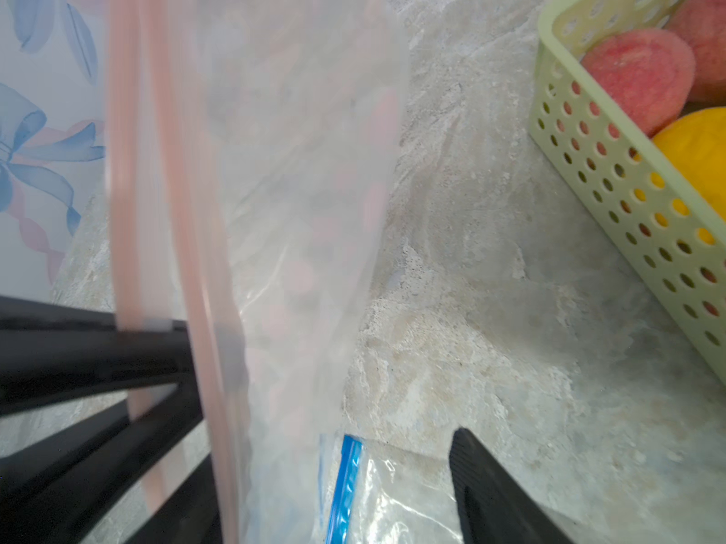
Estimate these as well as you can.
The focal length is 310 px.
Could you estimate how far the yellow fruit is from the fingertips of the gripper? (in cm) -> 21.1 cm
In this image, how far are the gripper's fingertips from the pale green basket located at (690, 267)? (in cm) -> 18.1 cm
